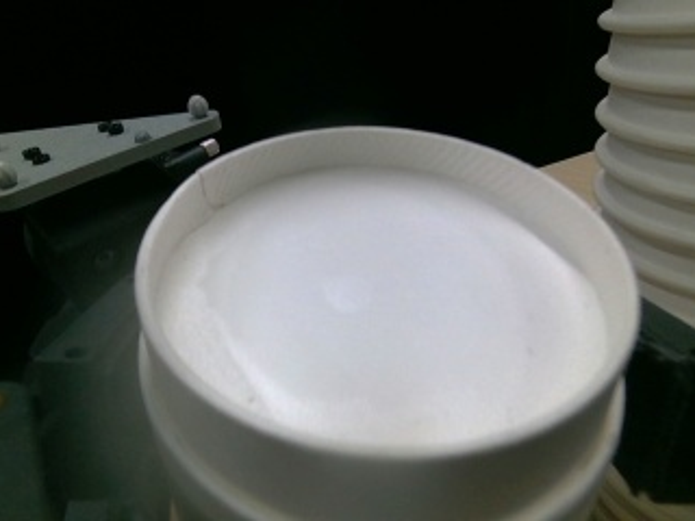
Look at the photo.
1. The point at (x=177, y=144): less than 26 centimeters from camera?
Yes.
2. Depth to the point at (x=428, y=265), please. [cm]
7.9 centimeters.
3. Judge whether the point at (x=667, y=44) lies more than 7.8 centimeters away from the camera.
Yes.
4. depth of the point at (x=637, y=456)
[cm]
8.6 centimeters.
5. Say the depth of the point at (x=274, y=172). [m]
0.095 meters.
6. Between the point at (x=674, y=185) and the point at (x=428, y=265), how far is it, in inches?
3.2 inches.
